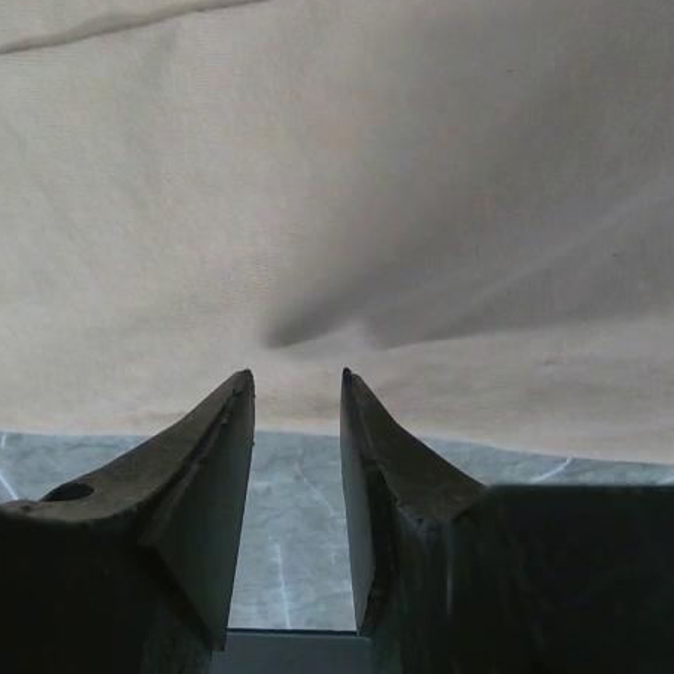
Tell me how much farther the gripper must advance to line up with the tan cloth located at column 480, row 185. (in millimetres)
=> 21 millimetres
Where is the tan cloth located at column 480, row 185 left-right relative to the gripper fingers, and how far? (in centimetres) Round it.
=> right: 4 centimetres
